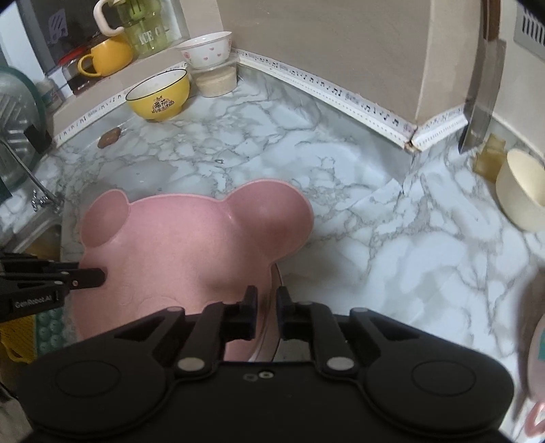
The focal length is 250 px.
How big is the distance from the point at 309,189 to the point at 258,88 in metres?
0.29

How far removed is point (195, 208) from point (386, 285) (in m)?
0.18

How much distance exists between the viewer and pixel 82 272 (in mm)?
187

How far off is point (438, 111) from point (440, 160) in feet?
0.27

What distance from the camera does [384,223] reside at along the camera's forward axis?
0.25 meters

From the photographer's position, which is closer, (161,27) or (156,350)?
(156,350)

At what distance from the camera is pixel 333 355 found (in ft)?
0.20

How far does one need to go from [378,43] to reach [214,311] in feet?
0.91

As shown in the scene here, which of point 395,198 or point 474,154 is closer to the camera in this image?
point 395,198

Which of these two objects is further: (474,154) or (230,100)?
(230,100)

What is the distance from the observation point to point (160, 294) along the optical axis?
202 millimetres

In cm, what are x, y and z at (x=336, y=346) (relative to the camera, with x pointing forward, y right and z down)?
(6.5, 2.0, 3.2)

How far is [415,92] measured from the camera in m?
0.19

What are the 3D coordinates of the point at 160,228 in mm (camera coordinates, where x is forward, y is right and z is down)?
(215, -96, -5)

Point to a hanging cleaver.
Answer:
(480, 91)

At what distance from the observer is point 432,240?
22.6cm

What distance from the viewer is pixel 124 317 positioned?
0.19 m

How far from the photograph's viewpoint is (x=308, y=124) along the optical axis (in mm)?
360
